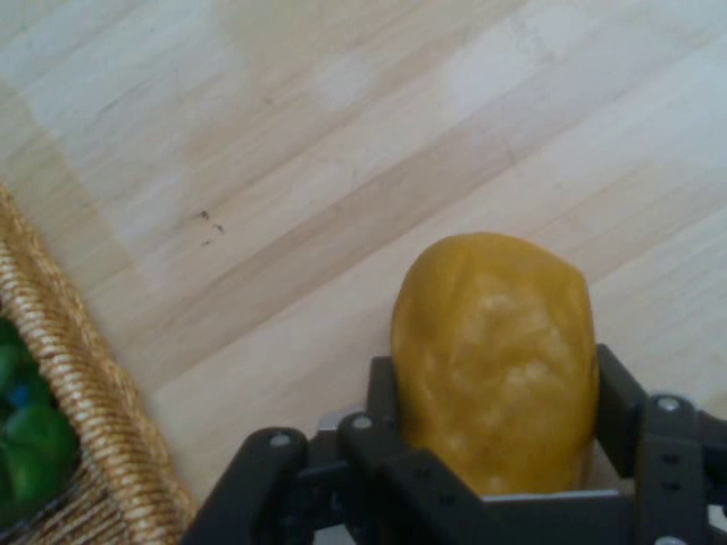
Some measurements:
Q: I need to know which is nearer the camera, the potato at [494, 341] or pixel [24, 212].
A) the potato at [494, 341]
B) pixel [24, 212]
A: A) the potato at [494, 341]
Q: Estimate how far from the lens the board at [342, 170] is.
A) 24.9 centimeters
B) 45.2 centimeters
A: A) 24.9 centimeters
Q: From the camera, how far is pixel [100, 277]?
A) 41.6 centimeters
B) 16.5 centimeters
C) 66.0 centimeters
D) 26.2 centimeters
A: D) 26.2 centimeters
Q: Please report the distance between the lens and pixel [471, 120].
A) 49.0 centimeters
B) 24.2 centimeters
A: B) 24.2 centimeters
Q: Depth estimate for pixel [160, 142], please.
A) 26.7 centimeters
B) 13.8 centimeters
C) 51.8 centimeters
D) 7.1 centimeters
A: A) 26.7 centimeters
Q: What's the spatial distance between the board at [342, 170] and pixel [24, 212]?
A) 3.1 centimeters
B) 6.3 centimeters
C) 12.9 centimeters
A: C) 12.9 centimeters
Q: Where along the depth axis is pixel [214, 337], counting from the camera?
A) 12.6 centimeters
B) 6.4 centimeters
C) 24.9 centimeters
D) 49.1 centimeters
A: C) 24.9 centimeters
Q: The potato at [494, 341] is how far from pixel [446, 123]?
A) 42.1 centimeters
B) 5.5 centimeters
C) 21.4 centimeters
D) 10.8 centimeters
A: D) 10.8 centimeters
